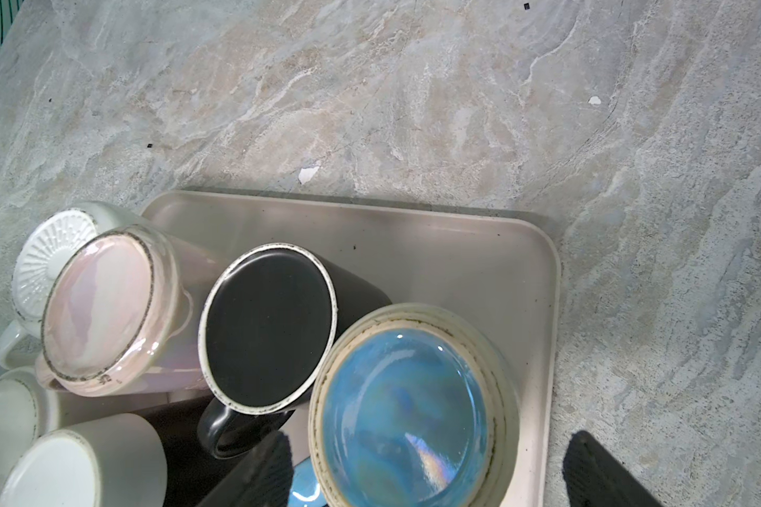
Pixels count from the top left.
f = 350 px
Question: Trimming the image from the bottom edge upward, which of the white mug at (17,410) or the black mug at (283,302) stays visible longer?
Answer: The black mug.

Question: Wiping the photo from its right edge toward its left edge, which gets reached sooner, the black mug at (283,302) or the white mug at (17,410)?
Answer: The black mug.

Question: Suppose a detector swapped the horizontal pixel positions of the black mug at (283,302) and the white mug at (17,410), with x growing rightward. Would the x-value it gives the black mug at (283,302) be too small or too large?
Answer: Too small.

